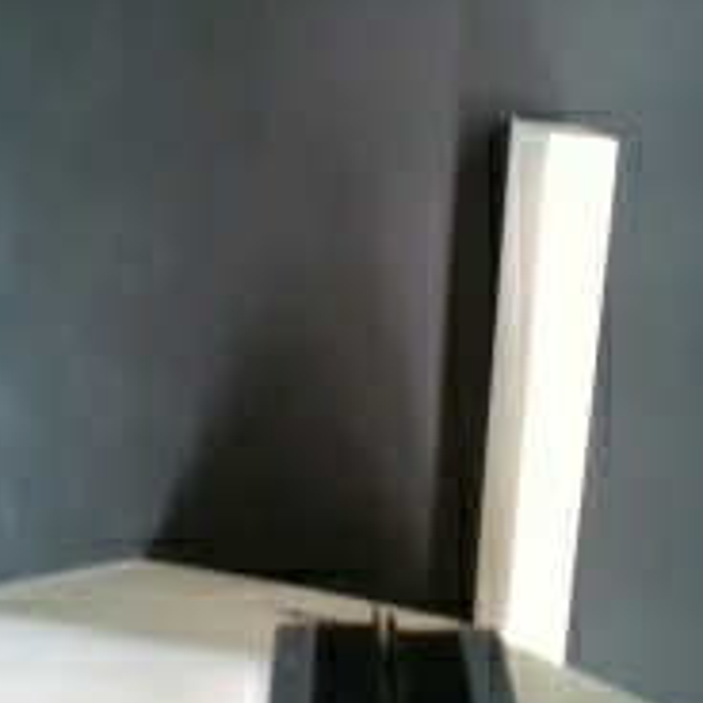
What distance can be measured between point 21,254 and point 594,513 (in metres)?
0.207

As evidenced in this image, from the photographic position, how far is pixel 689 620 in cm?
24.3

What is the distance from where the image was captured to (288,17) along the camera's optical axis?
189mm

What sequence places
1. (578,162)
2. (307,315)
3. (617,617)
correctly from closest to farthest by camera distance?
(578,162) → (307,315) → (617,617)

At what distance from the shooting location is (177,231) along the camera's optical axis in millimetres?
196

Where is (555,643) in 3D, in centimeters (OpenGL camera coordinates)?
(6.8, -5.4, -20.2)

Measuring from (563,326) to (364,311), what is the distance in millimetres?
64

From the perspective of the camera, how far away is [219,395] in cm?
20.6

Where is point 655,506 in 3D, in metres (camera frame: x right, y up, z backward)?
(0.116, -0.033, -0.233)

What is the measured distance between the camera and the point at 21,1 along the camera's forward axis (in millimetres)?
180

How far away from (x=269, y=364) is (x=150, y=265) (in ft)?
0.140

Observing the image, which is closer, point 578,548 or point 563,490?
point 563,490

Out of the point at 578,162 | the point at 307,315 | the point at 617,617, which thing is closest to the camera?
the point at 578,162

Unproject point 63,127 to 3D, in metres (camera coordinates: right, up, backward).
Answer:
(-0.090, 0.039, -0.187)

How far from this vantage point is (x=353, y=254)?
0.204 meters

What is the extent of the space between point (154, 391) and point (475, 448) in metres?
0.113

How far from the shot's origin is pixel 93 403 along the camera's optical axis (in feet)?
0.661

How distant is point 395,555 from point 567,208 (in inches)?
3.65

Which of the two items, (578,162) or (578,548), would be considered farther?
(578,548)

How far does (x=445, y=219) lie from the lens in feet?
0.674

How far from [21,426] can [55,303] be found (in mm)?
27

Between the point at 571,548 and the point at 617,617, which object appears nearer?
the point at 571,548

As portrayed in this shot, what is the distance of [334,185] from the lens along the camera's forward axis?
0.199 m
